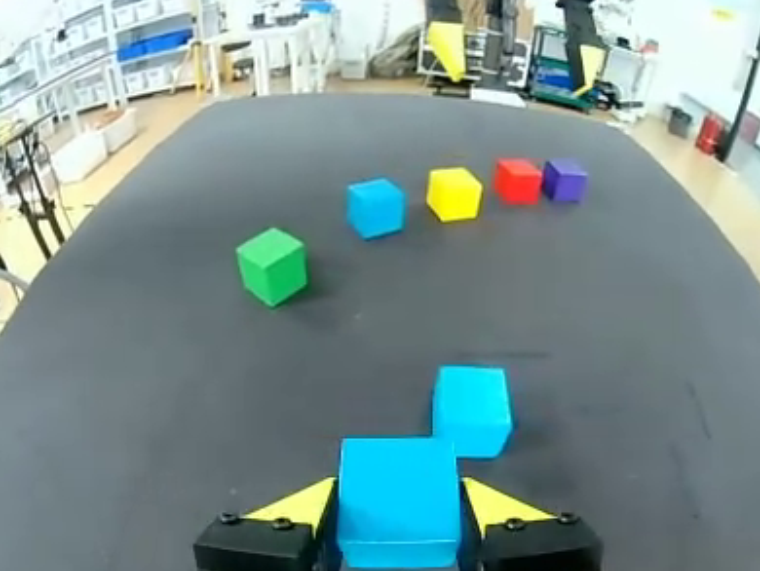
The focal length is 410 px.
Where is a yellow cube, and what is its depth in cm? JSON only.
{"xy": [455, 193], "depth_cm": 29.5}
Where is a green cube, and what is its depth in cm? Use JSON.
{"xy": [273, 256], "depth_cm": 22.0}
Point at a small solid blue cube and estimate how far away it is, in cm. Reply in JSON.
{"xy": [398, 519], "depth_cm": 8.9}
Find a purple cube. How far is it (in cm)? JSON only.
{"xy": [564, 174], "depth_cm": 33.1}
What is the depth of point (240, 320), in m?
0.226
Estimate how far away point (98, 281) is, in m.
0.241
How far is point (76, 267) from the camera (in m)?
0.250
